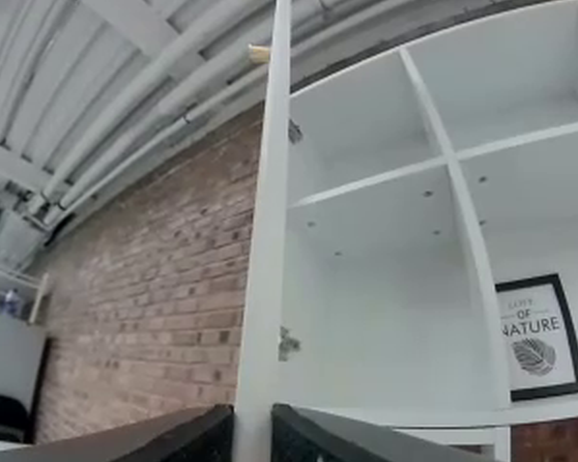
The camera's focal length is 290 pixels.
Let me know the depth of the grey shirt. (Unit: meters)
not visible

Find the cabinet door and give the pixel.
column 265, row 258

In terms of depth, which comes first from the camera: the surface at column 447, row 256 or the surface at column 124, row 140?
surface at column 447, row 256

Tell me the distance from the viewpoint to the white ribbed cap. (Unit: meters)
not visible

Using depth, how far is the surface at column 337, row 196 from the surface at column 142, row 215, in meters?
1.41

